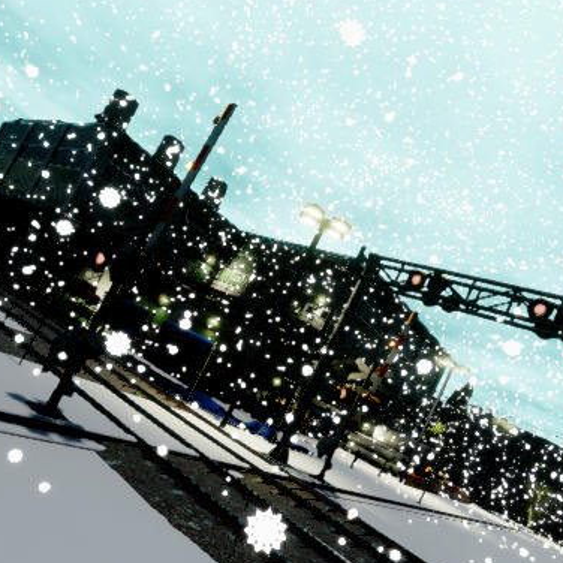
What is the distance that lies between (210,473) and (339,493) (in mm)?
8575

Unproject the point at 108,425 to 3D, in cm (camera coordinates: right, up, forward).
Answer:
(-406, -344, 1103)

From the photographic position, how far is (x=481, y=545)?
77.1 feet

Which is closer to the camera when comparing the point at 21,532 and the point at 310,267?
the point at 21,532

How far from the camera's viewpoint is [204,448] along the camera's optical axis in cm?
1360

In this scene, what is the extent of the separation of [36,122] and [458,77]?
169ft

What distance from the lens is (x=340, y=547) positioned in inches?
427

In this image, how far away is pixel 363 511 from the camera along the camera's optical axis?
56.4ft

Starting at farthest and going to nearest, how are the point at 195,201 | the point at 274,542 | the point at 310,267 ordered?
the point at 195,201 → the point at 310,267 → the point at 274,542

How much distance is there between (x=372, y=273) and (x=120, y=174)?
28.8 m

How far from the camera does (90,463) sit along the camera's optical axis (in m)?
8.81

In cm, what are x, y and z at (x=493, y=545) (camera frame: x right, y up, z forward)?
(1241, -1545, 2593)

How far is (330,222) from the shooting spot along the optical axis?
2089 centimetres

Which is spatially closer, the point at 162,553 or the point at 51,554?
the point at 51,554

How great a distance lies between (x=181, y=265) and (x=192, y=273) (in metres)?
1.44

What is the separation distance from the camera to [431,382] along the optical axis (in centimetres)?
5602

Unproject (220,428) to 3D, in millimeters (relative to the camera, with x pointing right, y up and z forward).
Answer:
(-2299, -5693, 17790)

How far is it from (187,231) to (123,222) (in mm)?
6736

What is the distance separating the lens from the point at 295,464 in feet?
61.4

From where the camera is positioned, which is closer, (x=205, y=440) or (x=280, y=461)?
(x=205, y=440)

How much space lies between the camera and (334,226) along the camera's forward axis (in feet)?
70.5

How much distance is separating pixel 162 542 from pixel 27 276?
34.6 m

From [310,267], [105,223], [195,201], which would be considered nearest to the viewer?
[105,223]
